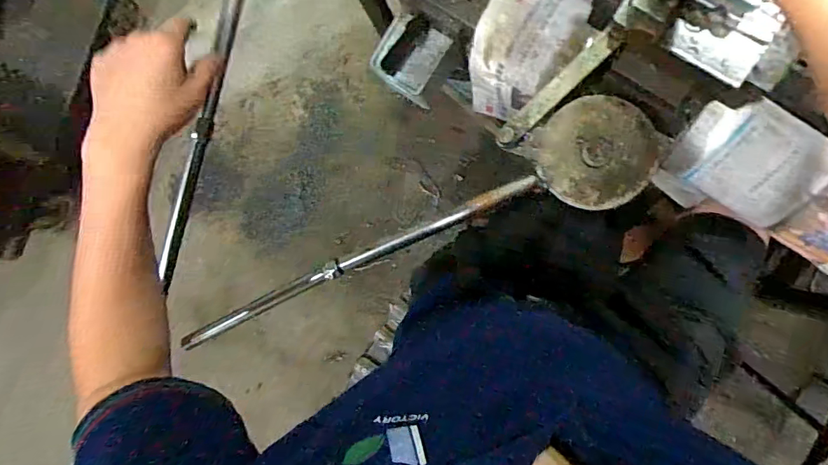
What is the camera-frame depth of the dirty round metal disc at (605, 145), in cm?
42.9
